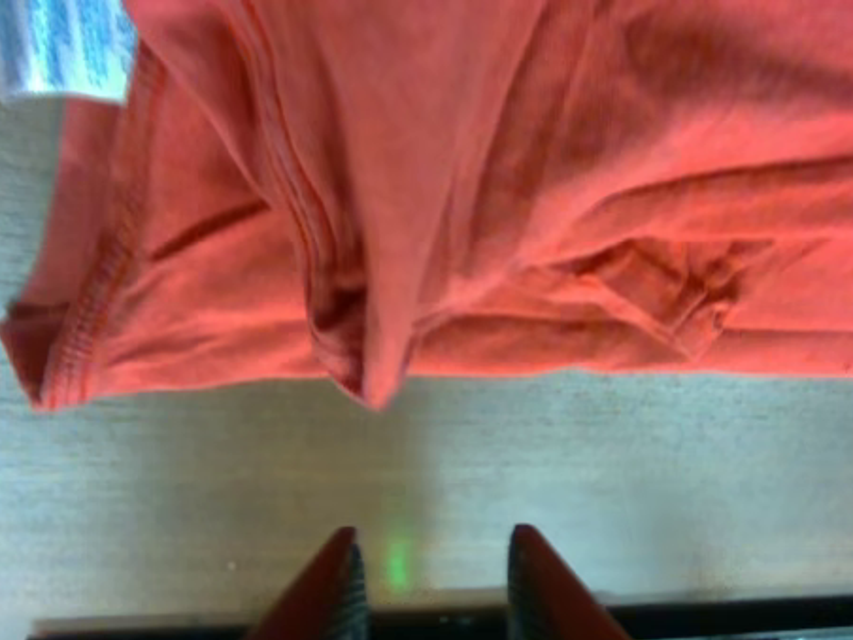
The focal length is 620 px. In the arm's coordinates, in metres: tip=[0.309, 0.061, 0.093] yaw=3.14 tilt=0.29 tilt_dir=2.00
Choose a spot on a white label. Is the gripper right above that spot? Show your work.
White label: pixel (59, 46)
Spot straight below the gripper: (403, 297)
Error right in the image ≈ -0.065 m
Error up in the image ≈ 0.052 m
Image right, in the arm's axes = (cos(yaw), sin(yaw)) = (cos(3.14), sin(3.14)) = (-1.000, 0.002)
Image up, in the arm's axes = (-sin(yaw), cos(yaw)) = (-0.002, -1.000)
Move = error right × image right + error up × image up = -0.065 × (-1.000, 0.002) + 0.052 × (-0.002, -1.000) = (0.065, -0.052) m
Target = tip + move = (0.309, 0.061) + (0.065, -0.052) = (0.374, 0.009) m
Length of the move = √(0.065² + (-0.052)²) = 0.083 m
Lined up (within 0.02 m)? 0.083 ≥ 0.02, so no
